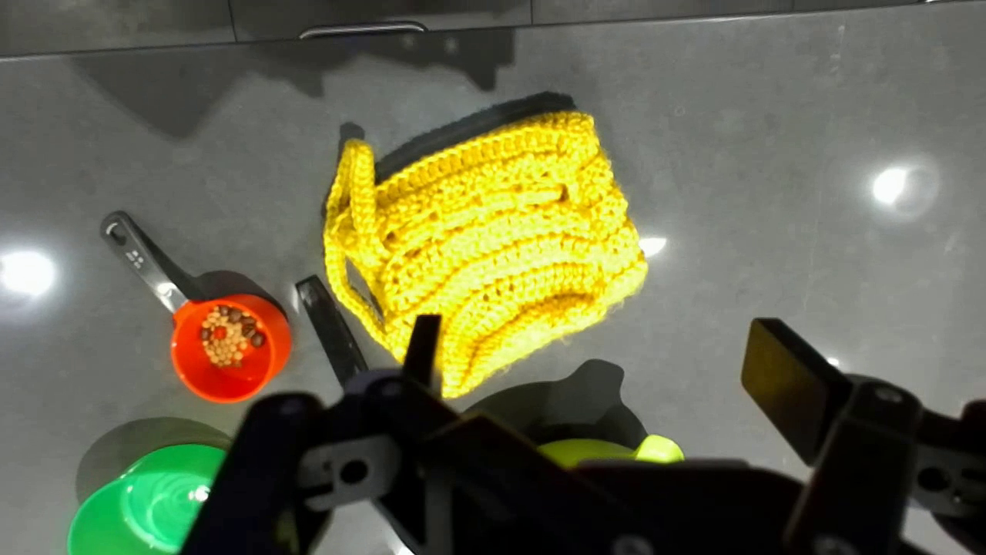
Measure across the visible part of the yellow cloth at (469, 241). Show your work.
Real size ~ 18.9 cm
Endpoints: (336, 296), (614, 182)
Apparent size = sqrt((614 - 336)**2 + (296 - 182)**2) = 300 px
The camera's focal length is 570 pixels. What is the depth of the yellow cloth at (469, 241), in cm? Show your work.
Distance = focal length * real size / apparent size = 570 * 18.9 / 300 = 35.9 cm
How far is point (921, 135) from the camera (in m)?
0.404
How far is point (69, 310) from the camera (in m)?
0.354
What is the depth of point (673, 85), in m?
0.365
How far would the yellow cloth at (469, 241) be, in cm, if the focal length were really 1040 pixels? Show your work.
Distance = focal length * real size / apparent size = 1040 * 18.9 / 300 = 65.5 cm
